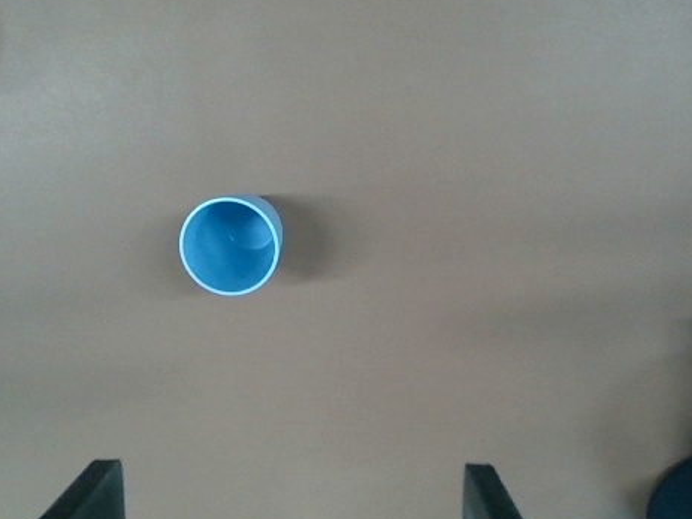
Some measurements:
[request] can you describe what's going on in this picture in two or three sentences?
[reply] a blue cup with a lighter rim stands on a plain beige-grey surface, seen from above. two dark gripper fingers poke in along the bottom edge, and part of a dark rounded object shows in the bottom right corner.
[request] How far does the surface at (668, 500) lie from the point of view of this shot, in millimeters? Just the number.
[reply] 585
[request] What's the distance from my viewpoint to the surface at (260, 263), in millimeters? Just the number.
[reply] 523
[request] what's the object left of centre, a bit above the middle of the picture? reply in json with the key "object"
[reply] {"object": "blue cup"}
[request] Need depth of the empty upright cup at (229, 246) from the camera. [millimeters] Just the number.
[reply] 552
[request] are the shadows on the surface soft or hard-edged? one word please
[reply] soft
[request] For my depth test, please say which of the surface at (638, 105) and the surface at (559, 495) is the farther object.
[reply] surface at (559, 495)
